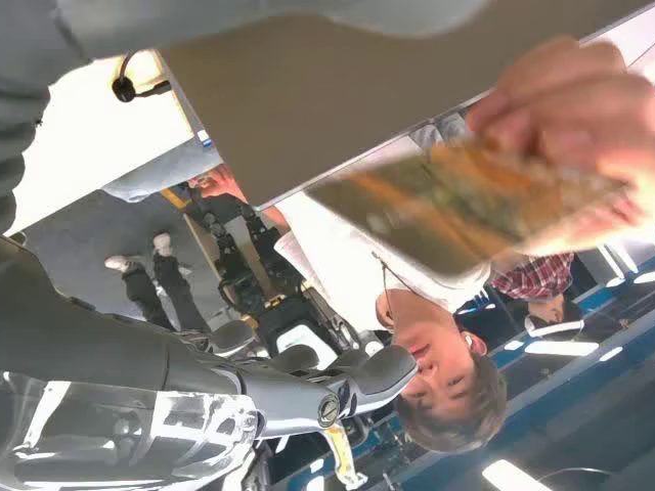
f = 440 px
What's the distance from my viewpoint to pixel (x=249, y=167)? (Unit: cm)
Looks like 27.8 cm.

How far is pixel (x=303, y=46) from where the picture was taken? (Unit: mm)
I'd say 337 mm.

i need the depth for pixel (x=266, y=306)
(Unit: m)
It's about 2.103 m away.

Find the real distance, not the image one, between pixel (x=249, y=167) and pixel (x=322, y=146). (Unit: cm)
It's about 4.8 cm.

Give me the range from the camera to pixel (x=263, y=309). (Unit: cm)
Maybe 209.5 cm.

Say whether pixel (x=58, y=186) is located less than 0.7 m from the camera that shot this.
yes

